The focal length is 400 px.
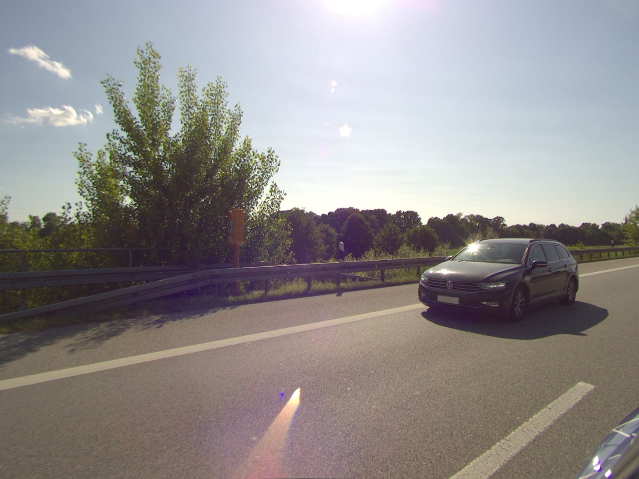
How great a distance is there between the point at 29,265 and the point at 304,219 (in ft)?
217

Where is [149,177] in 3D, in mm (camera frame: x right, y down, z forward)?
(-4951, -1731, 11373)

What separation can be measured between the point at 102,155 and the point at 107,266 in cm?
373

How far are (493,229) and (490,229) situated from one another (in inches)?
9.8

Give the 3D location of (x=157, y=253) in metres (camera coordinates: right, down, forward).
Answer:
(-3.86, 0.32, 9.35)

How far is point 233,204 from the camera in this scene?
11704 mm

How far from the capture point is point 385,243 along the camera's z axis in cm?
6635

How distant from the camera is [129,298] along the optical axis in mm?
7286

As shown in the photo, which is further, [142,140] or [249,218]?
[249,218]

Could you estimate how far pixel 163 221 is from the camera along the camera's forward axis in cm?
1003

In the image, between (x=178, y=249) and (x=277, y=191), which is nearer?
(x=178, y=249)

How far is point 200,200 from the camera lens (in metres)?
10.8

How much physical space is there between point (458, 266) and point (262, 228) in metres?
5.90

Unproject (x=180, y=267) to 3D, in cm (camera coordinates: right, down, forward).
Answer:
(-339, 65, 956)

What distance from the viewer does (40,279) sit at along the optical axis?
766 cm

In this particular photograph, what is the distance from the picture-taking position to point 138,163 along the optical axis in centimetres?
1049

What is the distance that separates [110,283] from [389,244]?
202 feet

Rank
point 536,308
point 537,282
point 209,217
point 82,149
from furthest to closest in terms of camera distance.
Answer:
point 82,149 > point 209,217 > point 536,308 > point 537,282

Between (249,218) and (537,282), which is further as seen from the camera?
(249,218)

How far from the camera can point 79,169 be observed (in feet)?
35.3

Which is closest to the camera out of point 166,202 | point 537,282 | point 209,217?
point 537,282

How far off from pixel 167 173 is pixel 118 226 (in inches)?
135

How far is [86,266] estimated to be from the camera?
8902 millimetres
